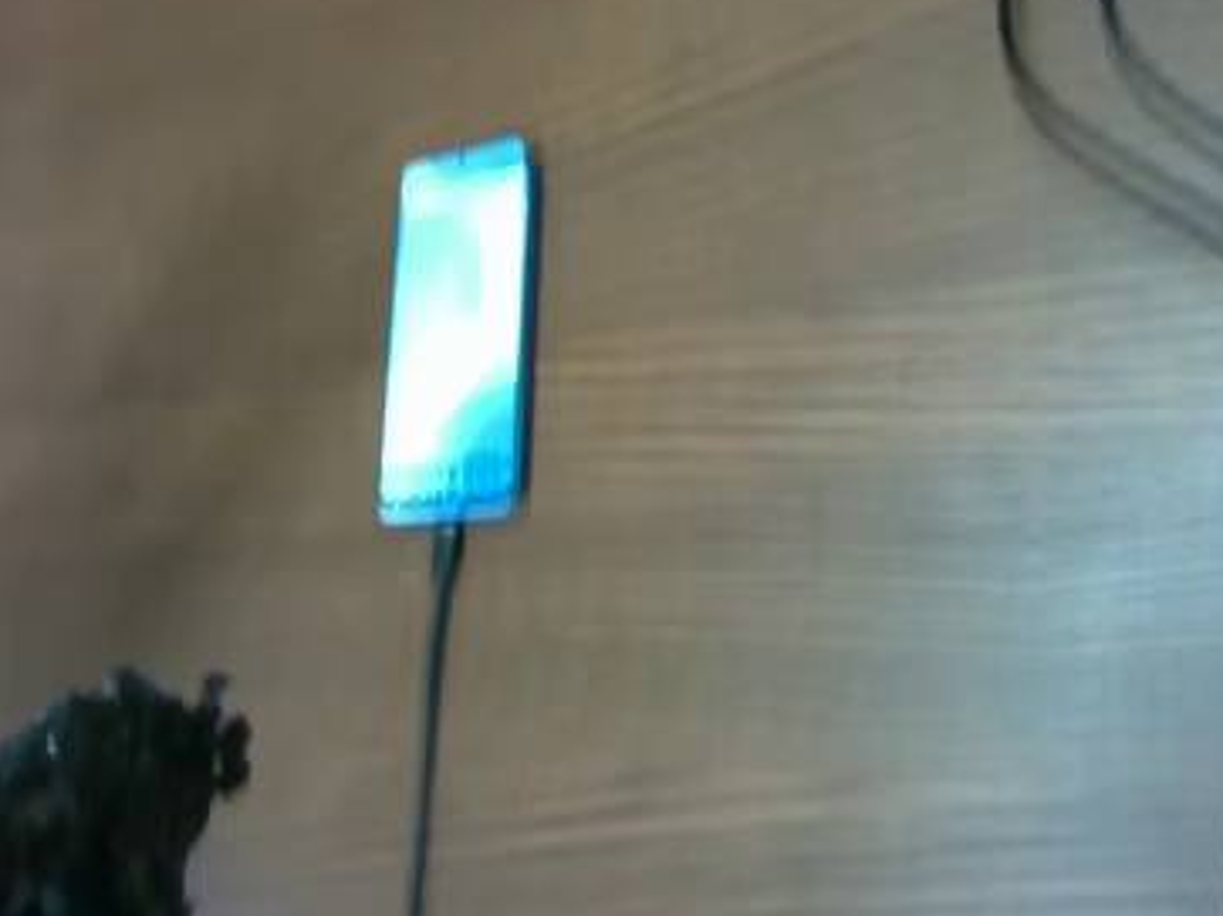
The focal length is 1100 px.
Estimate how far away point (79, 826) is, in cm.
7.7
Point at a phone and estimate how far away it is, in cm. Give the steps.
Position in the image: (467, 194)
Opposite edges: (450, 522), (471, 147)
Size in pixels = √((471 − 450)² + (522 − 147)²) = 376 px
Actual size ≈ 16.9 cm
Depth = focal length × actual size / size in pixels = 1100 × 16.9 / 376 = 49.4 cm
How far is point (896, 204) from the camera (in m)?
0.409
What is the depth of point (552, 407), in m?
0.455
